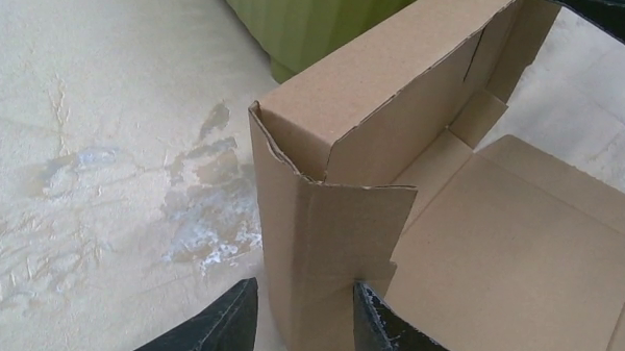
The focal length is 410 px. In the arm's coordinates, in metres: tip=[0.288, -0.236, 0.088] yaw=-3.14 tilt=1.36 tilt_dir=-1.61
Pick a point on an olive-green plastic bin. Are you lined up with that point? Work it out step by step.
Olive-green plastic bin: at (301, 15)
Going straight down, the gripper lands at: (305, 291)
Offset right in the image ≈ -0.006 m
Offset up in the image ≈ 0.168 m
Image right, in the arm's axes = (cos(yaw), sin(yaw)) = (cos(-3.14), sin(-3.14)) = (-1.000, -0.002)
Image up, in the arm's axes = (-sin(yaw), cos(yaw)) = (0.002, -1.000)
Move = offset right × image right + offset up × image up = -0.006 × (-1.000, -0.002) + 0.168 × (0.002, -1.000) = (0.006, -0.168) m
Target = tip + move = (0.288, -0.236) + (0.006, -0.168) = (0.294, -0.404) m
Distance to move = √(0.006² + (-0.168)²) = 0.168 m
Lined up (within 0.02 m)? 0.168 ≥ 0.02, so no
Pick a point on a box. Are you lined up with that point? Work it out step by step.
Box: at (502, 251)
Going straight down, the gripper lands at: (305, 291)
Offset right in the image ≈ 0.144 m
Offset up in the image ≈ 0.065 m
Image right, in the arm's axes = (cos(yaw), sin(yaw)) = (cos(-3.14), sin(-3.14)) = (-1.000, -0.002)
Image up, in the arm's axes = (-sin(yaw), cos(yaw)) = (0.002, -1.000)
Move = offset right × image right + offset up × image up = 0.144 × (-1.000, -0.002) + 0.065 × (0.002, -1.000) = (-0.144, -0.065) m
Target = tip + move = (0.288, -0.236) + (-0.144, -0.065) = (0.144, -0.301) m
Distance to move = √((-0.144)² + (-0.065)²) = 0.158 m
Lined up (within 0.02 m)? 0.158 ≥ 0.02, so no
